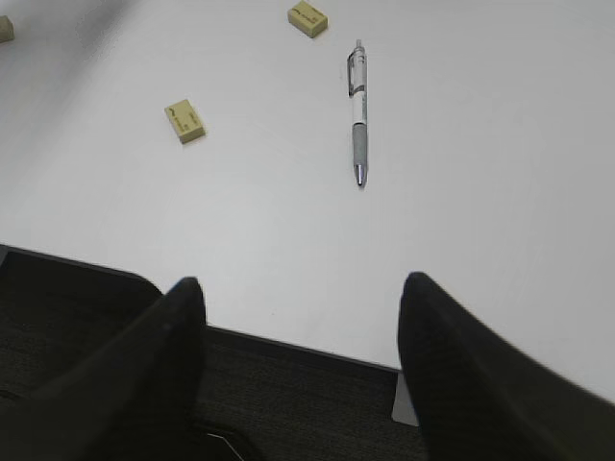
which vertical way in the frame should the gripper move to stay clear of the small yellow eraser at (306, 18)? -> down
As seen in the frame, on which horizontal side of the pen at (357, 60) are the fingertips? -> left
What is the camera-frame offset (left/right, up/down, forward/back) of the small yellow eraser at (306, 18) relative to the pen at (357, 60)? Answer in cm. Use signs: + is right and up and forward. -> (-4.5, +4.3, +1.8)
